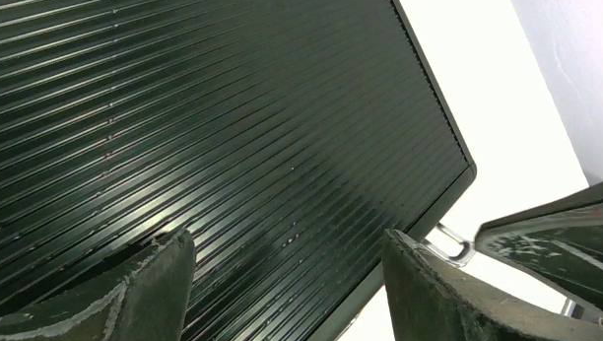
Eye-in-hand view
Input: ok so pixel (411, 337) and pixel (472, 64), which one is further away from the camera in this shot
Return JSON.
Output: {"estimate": "pixel (472, 64)"}
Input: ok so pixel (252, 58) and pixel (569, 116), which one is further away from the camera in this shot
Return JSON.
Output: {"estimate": "pixel (569, 116)"}
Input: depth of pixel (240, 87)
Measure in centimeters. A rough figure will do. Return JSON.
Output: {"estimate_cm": 18}
